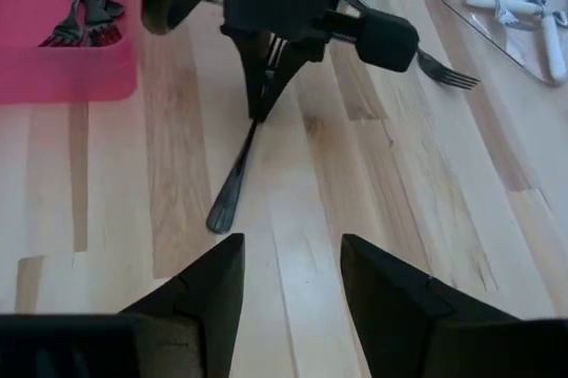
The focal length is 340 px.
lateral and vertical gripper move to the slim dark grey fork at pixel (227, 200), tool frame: Left: 0.037 m; down: 0.045 m.
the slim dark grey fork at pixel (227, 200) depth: 0.266 m.
